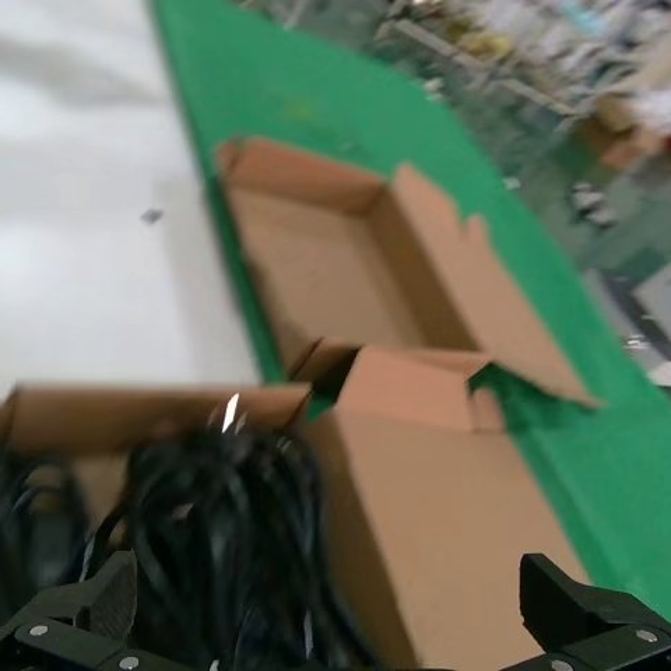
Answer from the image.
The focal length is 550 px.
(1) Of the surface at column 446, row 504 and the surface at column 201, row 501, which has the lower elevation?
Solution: surface at column 446, row 504
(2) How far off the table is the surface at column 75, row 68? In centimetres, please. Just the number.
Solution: 0.0
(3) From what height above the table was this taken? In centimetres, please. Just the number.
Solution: 29.9
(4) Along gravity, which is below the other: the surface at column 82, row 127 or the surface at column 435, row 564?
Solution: surface at column 82, row 127
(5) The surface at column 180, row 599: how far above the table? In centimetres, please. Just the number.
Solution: 3.9
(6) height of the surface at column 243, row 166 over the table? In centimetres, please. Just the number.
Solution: 2.9
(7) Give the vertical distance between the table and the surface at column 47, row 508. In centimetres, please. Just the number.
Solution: 1.6
